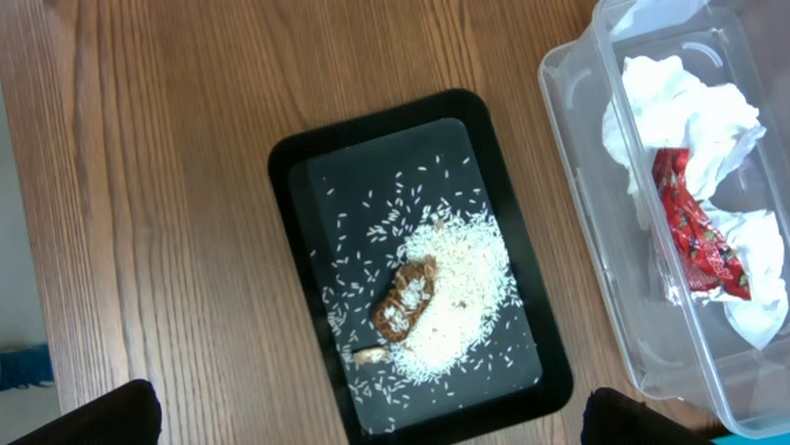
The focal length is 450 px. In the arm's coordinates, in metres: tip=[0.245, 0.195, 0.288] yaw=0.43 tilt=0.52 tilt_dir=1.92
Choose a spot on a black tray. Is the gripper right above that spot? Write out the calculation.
Black tray: at (336, 162)
Where the gripper would land: (357, 309)
Gap right in the picture ≈ -0.020 m
Gap up in the picture ≈ 0.129 m
Picture right, in the arm's axes = (cos(yaw), sin(yaw)) = (cos(0.43), sin(0.43)) = (0.909, 0.417)
Picture up, in the arm's axes = (-sin(yaw), cos(yaw)) = (-0.417, 0.909)
Move = gap right · picture right + gap up · picture up = -0.020 · (0.909, 0.417) + 0.129 · (-0.417, 0.909) = (-0.072, 0.109) m
Goal = tip + move = (0.245, 0.195) + (-0.072, 0.109) = (0.173, 0.304) m
Distance to move = √((-0.072)² + 0.109²) = 0.131 m
Lined up (within 0.02 m)? 0.131 ≥ 0.02, so no
